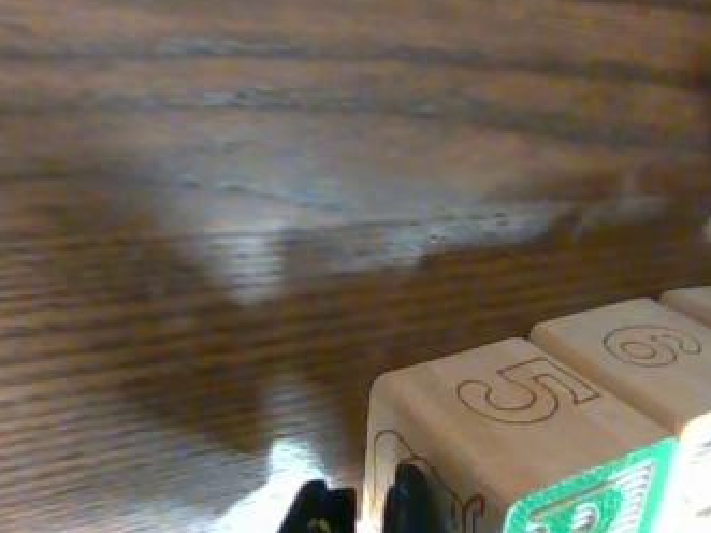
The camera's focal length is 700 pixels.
> At what distance from the camera does the point at (340,286) appear?
Approx. 9.5 cm
> Determine the distance from the point at (430,493) to the point at (243,218).
Approx. 4.1 cm
> Estimate depth: the point at (430,493).
Approx. 8.5 cm
> How far is the point at (400,173) from the point at (192,467)?
Approx. 4.9 cm
> What is the distance between the camera and the point at (192,467)?
Approx. 9.4 cm
> What depth does the camera see the point at (243,218) at?
Approx. 8.5 cm
